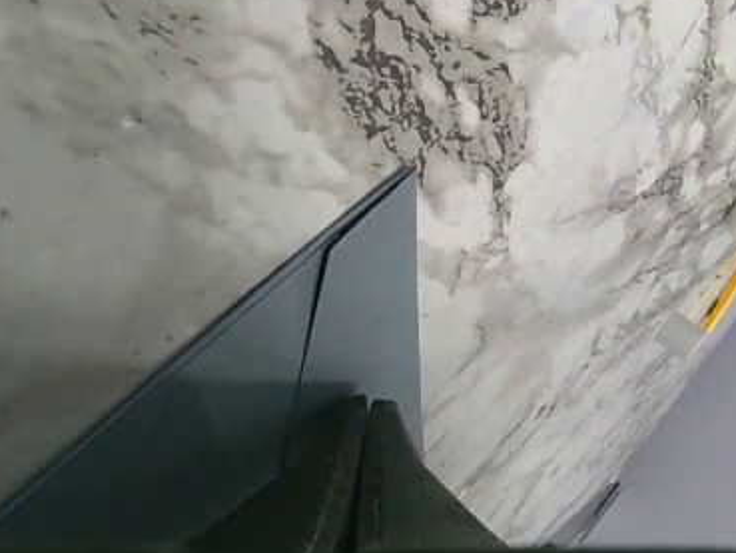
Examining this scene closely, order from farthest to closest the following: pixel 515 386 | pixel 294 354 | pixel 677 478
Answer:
1. pixel 677 478
2. pixel 515 386
3. pixel 294 354

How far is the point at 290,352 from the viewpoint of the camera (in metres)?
0.119

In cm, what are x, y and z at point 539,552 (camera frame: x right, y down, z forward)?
(0.7, 1.2, 3.3)

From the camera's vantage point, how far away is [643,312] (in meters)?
0.343

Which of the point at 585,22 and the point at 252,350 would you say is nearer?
the point at 252,350

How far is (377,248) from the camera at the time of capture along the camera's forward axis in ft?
0.396

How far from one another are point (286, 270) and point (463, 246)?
5.1cm

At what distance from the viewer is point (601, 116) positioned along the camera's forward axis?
16.1 centimetres

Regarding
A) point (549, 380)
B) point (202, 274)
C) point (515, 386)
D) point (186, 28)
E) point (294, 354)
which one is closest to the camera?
point (186, 28)

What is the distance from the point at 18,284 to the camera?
74 millimetres

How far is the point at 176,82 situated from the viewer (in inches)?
2.93

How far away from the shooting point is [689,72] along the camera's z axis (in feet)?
0.618

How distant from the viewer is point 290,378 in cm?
12.4

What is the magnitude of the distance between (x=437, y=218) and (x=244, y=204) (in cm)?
4.8

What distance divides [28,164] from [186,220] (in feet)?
0.068

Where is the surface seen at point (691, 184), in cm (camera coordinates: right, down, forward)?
(11.0, -3.1, 26.3)

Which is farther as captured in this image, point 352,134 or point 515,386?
point 515,386

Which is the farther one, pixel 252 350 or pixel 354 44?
pixel 252 350

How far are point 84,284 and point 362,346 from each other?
6.5 centimetres

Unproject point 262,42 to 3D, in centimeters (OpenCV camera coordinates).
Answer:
(-1.0, -2.3, 8.0)

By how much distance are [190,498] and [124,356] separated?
39 mm

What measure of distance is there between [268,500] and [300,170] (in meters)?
0.040

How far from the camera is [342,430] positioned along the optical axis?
0.123 metres
